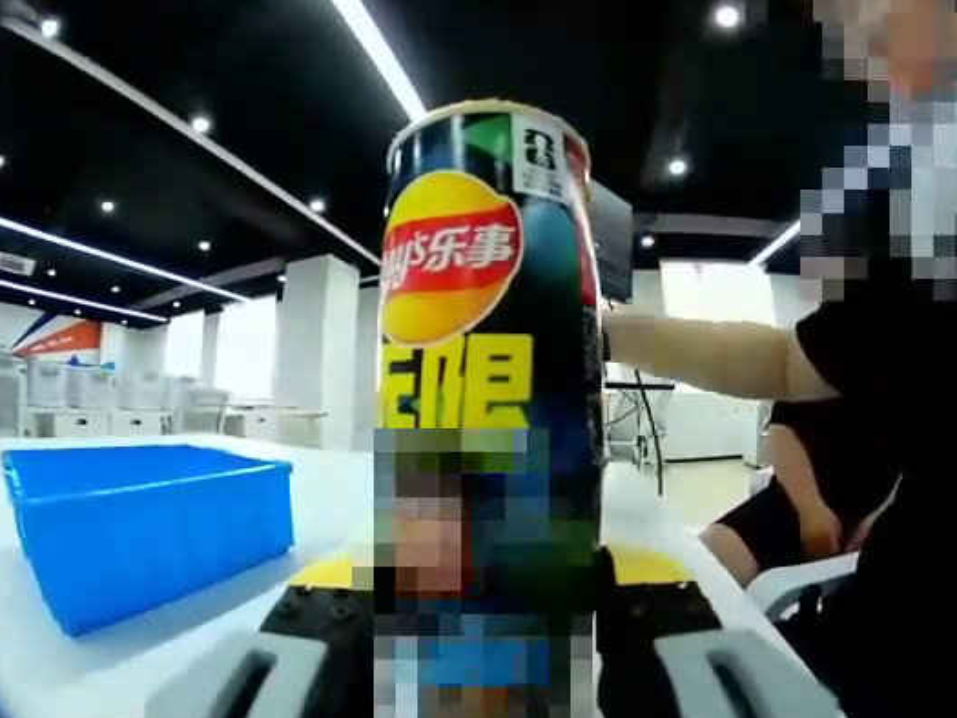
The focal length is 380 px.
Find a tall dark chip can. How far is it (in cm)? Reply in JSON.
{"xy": [489, 445], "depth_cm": 8.4}
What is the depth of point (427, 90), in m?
2.096
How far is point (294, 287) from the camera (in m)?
4.294
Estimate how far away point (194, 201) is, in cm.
280.3
